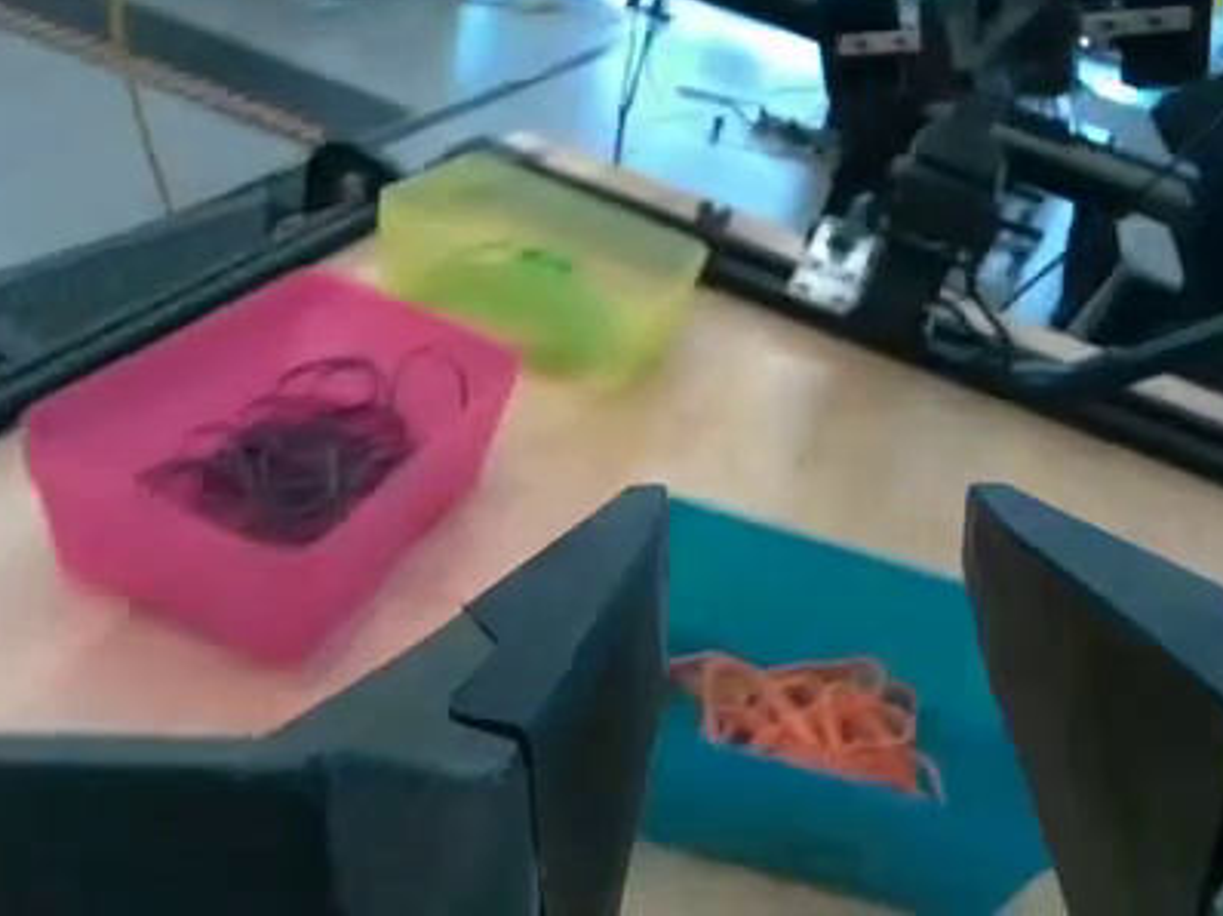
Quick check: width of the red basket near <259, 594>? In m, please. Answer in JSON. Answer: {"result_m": 0.147}
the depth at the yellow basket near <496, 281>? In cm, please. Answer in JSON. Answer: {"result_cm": 59.9}
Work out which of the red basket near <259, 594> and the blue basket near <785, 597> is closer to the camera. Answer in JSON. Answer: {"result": "red basket"}
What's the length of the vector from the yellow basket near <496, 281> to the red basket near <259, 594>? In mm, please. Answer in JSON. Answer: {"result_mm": 281}
